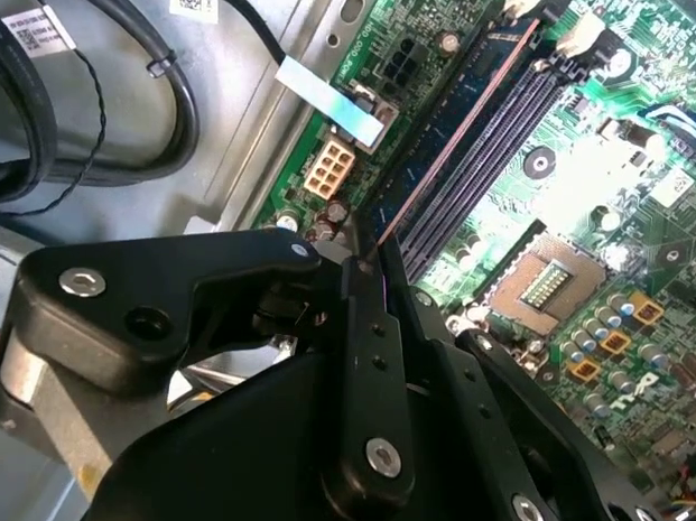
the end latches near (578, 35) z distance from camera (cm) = 12.8
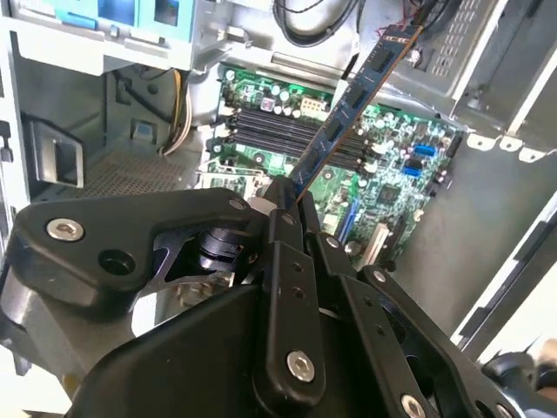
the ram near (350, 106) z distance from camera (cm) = 14.2
